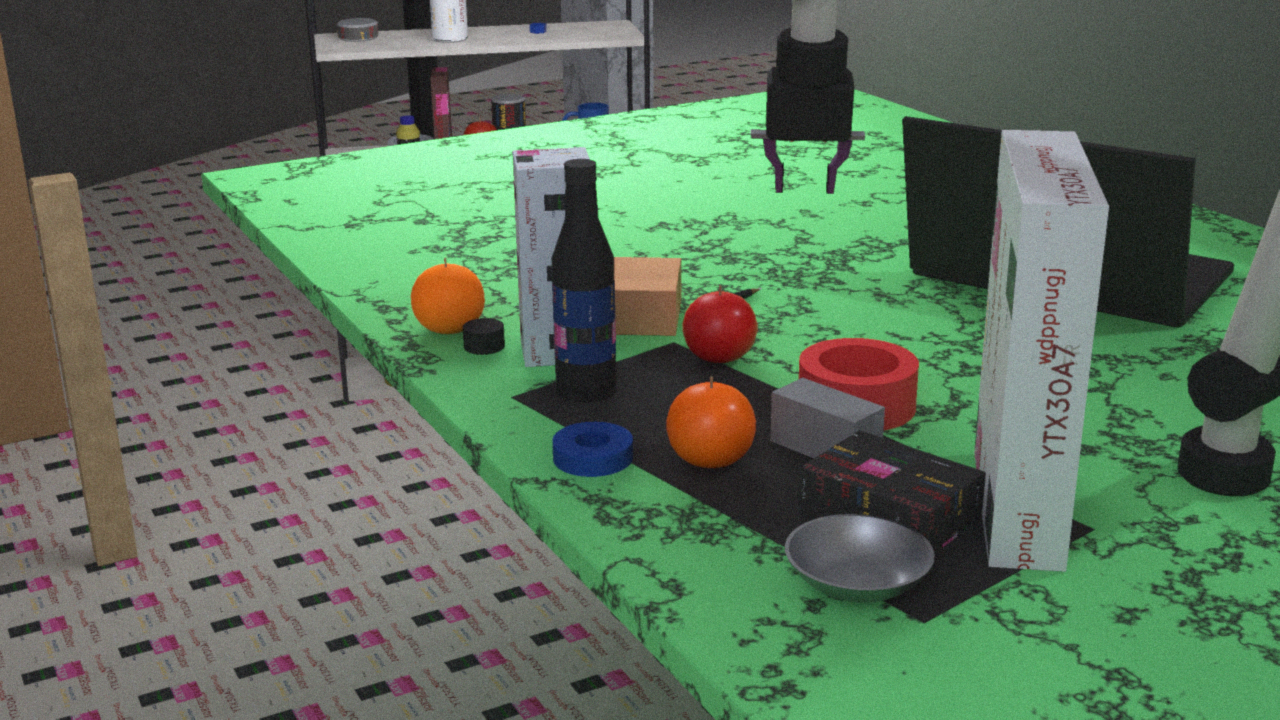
range to the bottle seen at (583, 293) (m) = 1.4
camera-nearest of the surface at (926, 212) and the box seen at (1038, 345) = box seen at (1038, 345)
farther of the block seen at (820, 417) and the surface at (1229, 33) = surface at (1229, 33)
depth of the surface at (765, 449) (m) = 1.4
